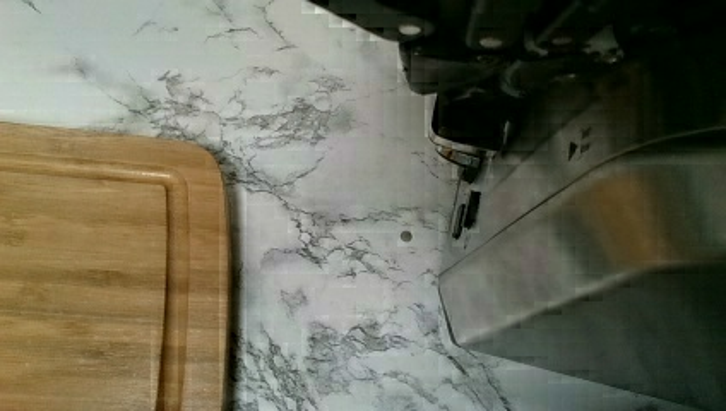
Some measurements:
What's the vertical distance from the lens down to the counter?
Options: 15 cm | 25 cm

25 cm

